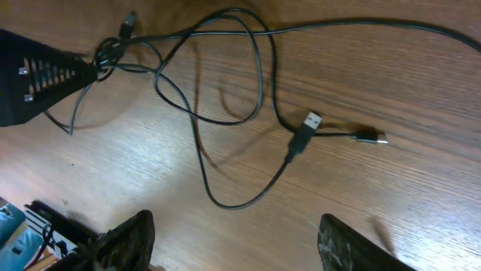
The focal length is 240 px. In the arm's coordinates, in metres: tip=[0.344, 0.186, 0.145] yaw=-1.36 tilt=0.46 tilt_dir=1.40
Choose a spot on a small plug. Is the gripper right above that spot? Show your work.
Small plug: pixel (304, 134)
Spot straight below the gripper: (305, 136)
Offset right in the image: about -0.002 m
Offset up in the image: about 0.002 m
Image right, in the arm's axes = (cos(yaw), sin(yaw)) = (cos(-1.36), sin(-1.36)) = (0.209, -0.978)
Image up, in the arm's axes = (-sin(yaw), cos(yaw)) = (0.978, 0.209)
Move = offset right * image right + offset up * image up = -0.002 * (0.209, -0.978) + 0.002 * (0.978, 0.209) = (0.002, 0.002) m
Target = tip + move = (0.344, 0.186) + (0.002, 0.002) = (0.346, 0.188) m
Distance to move = sqrt(0.002^2 + 0.002^2) = 0.003 m
Lined up (within 0.02 m)? 0.003 < 0.02, so yes
